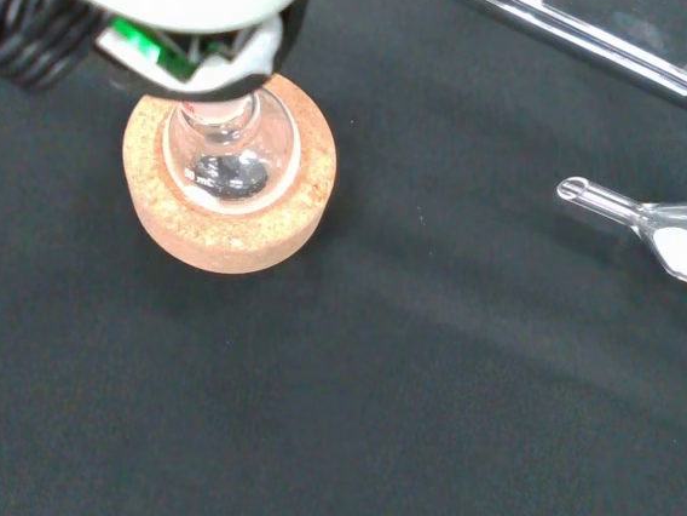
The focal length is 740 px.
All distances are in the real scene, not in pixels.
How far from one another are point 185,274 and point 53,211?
0.181 ft

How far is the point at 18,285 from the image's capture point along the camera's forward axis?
279 mm

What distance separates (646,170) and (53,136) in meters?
0.264

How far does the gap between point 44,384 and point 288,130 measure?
0.127 metres

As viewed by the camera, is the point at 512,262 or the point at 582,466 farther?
the point at 512,262

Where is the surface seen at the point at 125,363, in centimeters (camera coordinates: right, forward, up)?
(-8.1, 27.7, -3.9)

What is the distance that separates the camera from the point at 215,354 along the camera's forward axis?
11.20 inches

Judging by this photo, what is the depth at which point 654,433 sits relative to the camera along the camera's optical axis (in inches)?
12.17

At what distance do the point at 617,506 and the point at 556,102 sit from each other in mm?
184

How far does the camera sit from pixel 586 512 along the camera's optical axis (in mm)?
292

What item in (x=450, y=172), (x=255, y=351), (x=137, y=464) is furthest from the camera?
(x=450, y=172)

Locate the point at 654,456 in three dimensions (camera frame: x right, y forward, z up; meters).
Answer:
(0.129, 0.306, -0.082)

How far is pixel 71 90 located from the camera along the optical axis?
307 mm

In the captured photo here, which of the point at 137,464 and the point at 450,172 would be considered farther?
the point at 450,172

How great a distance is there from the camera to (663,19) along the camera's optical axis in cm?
38.2

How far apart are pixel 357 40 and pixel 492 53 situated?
6.6 centimetres

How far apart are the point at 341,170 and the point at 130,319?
107mm

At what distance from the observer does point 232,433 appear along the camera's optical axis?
10.89 inches

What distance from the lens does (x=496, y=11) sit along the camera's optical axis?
364 mm

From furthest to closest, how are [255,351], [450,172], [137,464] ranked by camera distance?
1. [450,172]
2. [255,351]
3. [137,464]

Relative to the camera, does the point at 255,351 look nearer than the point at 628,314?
Yes

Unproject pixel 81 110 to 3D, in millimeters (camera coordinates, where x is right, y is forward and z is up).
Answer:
(-106, 306, 60)

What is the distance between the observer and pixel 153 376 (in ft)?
0.911
